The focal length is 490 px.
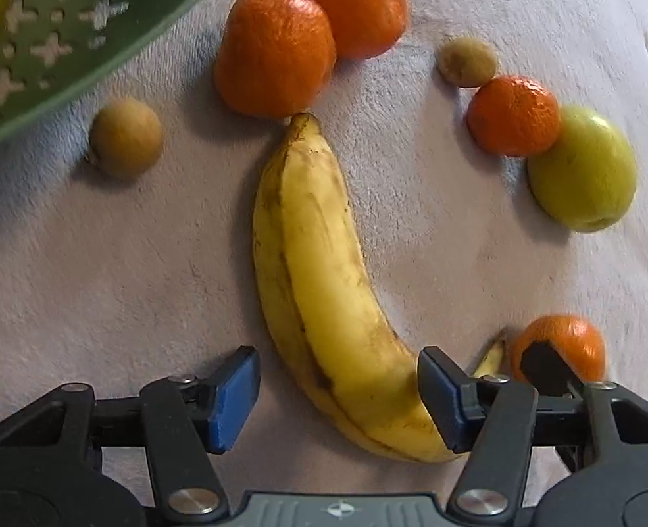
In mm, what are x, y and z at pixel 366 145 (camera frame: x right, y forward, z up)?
(17, 197, 48)

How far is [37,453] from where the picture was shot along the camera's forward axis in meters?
0.07

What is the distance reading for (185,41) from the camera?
0.522ft

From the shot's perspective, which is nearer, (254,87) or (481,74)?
(254,87)

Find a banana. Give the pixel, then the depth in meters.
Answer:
[317, 263], 0.152 meters

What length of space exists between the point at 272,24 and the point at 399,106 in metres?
0.08

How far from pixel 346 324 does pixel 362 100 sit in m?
0.10

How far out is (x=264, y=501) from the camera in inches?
2.49

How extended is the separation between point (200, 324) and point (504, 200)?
166 millimetres

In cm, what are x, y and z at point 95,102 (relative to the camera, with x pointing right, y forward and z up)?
(-7.5, 14.3, 5.2)

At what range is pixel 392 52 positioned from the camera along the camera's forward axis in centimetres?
20.7

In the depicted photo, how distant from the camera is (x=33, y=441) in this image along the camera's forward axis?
0.08m

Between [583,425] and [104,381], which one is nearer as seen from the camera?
[583,425]

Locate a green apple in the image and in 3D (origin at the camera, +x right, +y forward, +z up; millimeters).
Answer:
(584, 168), at (131, 220, 47)

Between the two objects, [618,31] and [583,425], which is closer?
[583,425]

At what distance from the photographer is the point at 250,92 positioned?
151 mm

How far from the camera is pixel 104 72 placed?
8.0 cm

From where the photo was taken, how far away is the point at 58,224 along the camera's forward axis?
0.446ft

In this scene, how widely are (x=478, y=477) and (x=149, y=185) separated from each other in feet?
0.43
